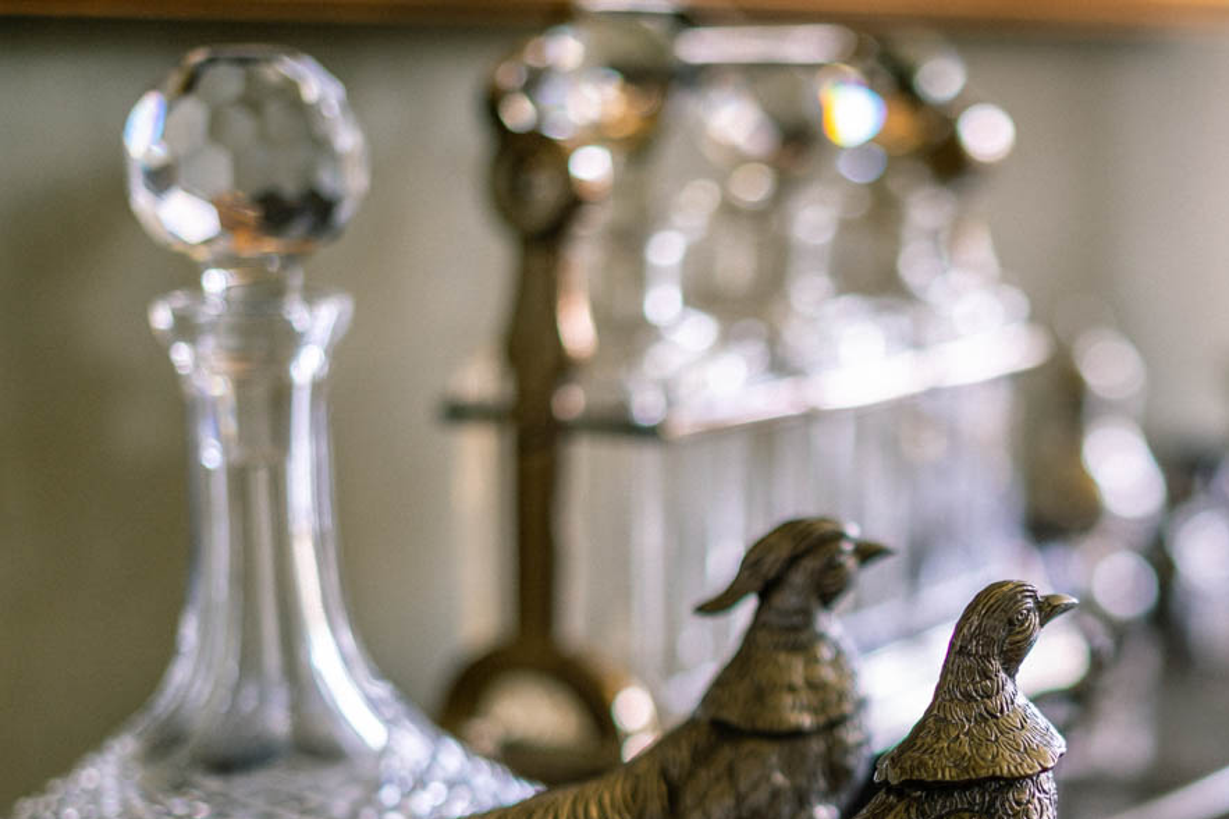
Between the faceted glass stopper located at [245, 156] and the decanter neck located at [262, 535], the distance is 106 mm.
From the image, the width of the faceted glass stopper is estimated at 65 mm.
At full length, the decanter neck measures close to 139 mm.
